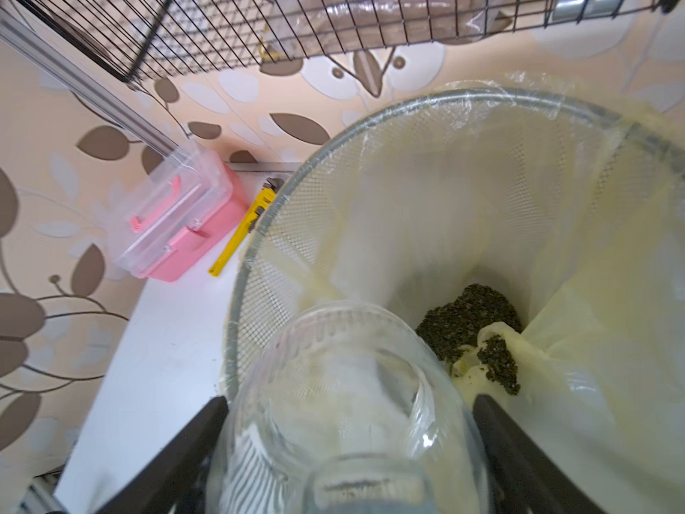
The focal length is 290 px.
How much greater is the camera distance to the point at (144, 422) than to the point at (665, 178)? Answer in a sentence.
The depth of the point at (144, 422) exceeds that of the point at (665, 178) by 448 millimetres.
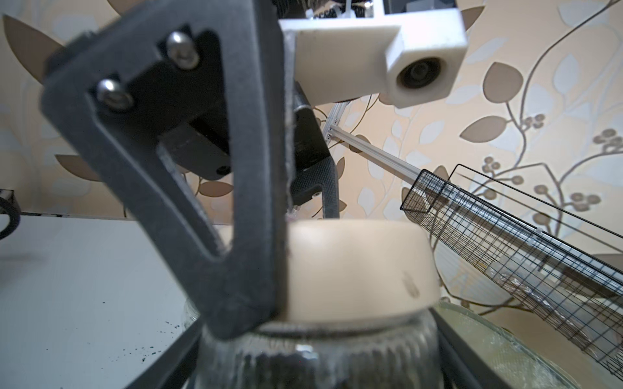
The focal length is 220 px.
How much greater is the camera distance to the point at (537, 135) than to the white table at (67, 286)? Answer in a sentence.
The depth of the point at (537, 135) exceeds that of the white table at (67, 286) by 62 millimetres.
